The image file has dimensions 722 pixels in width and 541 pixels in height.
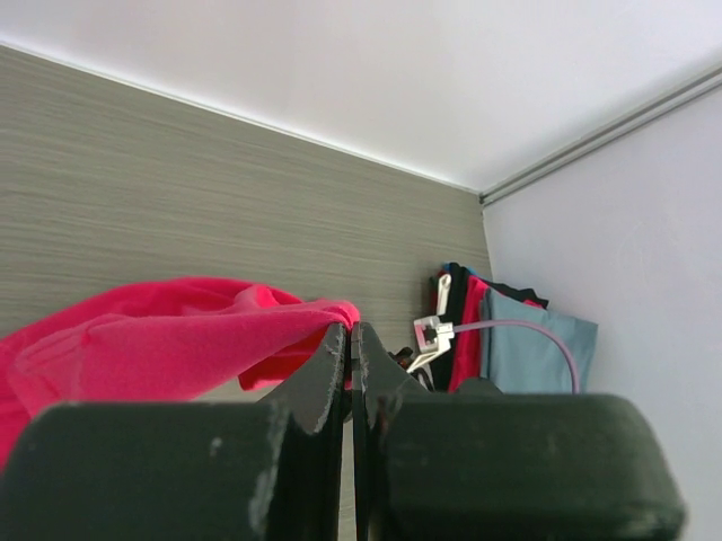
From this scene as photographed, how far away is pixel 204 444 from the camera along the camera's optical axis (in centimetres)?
3.2

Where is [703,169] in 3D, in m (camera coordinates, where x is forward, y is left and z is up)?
(0.688, -0.537, 0.163)

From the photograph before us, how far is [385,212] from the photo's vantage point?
810mm

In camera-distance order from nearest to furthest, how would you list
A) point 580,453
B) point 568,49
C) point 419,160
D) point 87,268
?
1. point 580,453
2. point 87,268
3. point 568,49
4. point 419,160

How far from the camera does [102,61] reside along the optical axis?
0.57 m

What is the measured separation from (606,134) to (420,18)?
461mm

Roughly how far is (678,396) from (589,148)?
0.46 meters

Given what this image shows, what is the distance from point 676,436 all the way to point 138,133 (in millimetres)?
903

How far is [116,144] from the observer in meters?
0.56

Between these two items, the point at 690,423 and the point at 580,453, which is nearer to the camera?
the point at 580,453

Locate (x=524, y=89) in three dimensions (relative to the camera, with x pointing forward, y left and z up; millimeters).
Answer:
(695, -256, 290)

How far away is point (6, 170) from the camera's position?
484 millimetres

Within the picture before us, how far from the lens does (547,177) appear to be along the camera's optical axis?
91.7cm

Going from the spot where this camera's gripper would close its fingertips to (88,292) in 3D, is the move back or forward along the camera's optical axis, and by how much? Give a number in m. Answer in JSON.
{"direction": "forward", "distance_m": 0.346}

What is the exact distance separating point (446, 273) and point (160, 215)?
0.46 metres

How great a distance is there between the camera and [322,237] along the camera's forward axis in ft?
2.33

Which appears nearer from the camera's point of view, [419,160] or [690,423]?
[690,423]

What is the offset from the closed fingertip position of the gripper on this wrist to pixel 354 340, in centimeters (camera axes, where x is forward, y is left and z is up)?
(-2.8, -0.1, 0.0)

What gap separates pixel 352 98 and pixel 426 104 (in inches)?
4.82

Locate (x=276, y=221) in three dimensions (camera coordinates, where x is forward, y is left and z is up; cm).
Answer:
(66.9, 12.8, 7.8)

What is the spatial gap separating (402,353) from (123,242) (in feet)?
1.23

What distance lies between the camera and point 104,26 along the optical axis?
1.703 ft

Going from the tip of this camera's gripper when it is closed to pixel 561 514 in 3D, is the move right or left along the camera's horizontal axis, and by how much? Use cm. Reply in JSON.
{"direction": "right", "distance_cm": 1.7}

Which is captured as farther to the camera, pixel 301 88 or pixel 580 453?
pixel 301 88

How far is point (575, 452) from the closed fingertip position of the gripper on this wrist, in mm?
119

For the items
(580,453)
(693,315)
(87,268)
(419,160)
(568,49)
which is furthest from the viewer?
(419,160)

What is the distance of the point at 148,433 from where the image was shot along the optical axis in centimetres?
3.2
